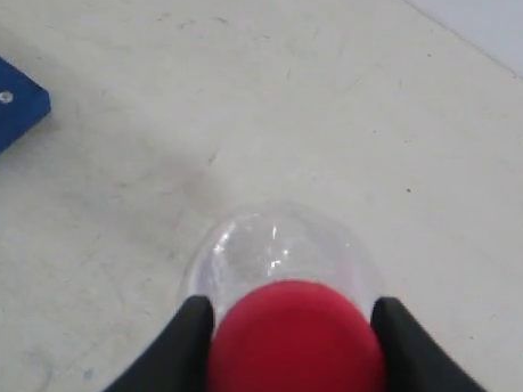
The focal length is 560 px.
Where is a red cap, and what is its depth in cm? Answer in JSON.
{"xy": [297, 372], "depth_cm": 8.8}
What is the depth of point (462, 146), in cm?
40.8
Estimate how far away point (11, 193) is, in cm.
31.2
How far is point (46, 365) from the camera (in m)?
0.281
